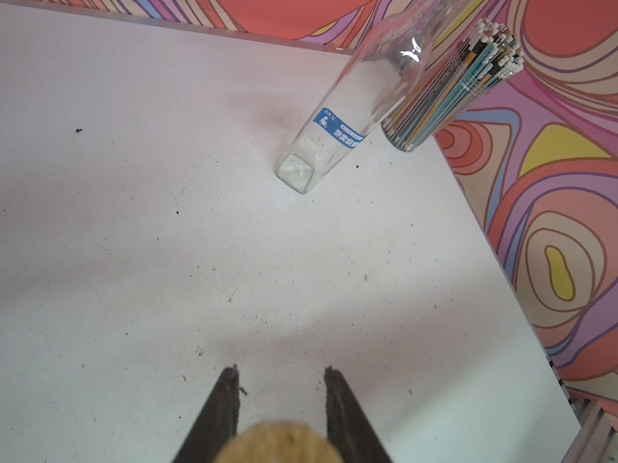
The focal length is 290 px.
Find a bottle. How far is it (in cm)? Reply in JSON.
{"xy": [379, 76], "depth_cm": 24.5}
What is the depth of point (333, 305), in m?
0.344
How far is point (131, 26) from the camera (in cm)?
36.9
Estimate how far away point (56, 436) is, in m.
0.207
